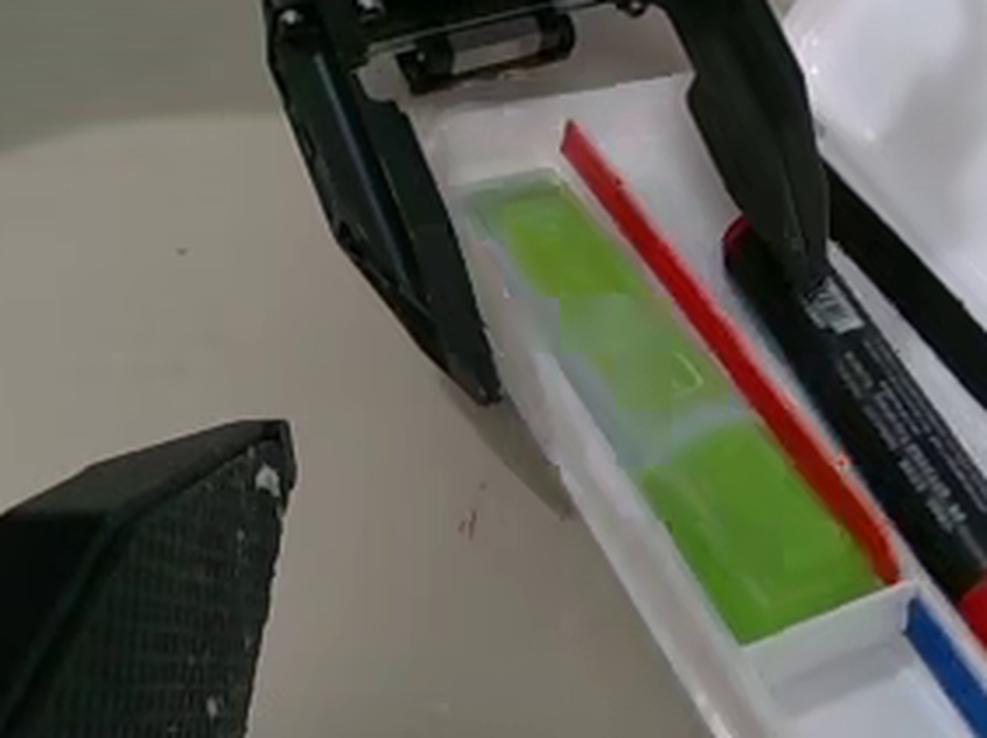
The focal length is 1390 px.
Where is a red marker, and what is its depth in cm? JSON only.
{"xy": [901, 442], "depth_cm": 25.3}
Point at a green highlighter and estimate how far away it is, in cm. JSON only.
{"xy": [768, 554], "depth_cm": 23.1}
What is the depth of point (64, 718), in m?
0.065
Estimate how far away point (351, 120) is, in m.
0.239
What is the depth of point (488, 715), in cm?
22.4
